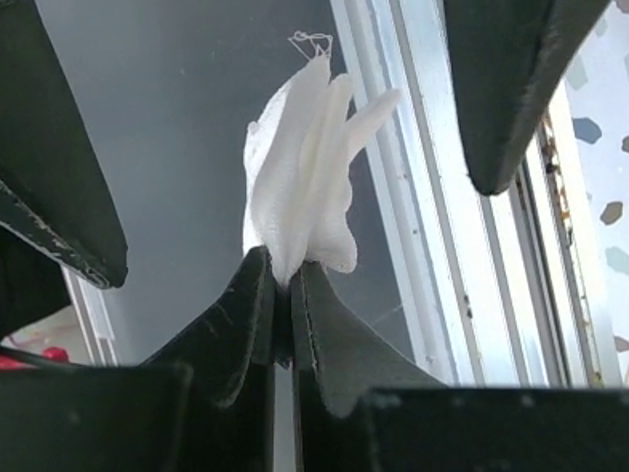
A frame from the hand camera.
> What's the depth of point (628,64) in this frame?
28.7 cm
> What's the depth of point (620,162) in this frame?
30.3 cm
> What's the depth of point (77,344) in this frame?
88.7 cm
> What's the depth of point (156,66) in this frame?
51.5 cm
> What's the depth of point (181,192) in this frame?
54.3 cm
